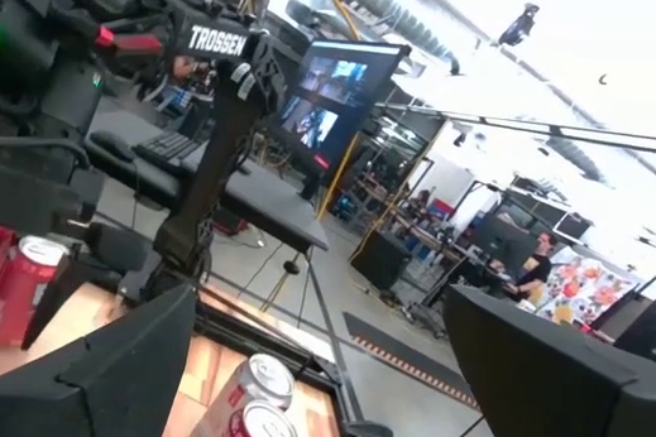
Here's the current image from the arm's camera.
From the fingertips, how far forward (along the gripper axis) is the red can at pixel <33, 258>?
That'd be 29.7 cm.

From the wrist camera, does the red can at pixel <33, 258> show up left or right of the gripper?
Easy: left.

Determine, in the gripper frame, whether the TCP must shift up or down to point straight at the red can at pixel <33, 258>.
Shift down.

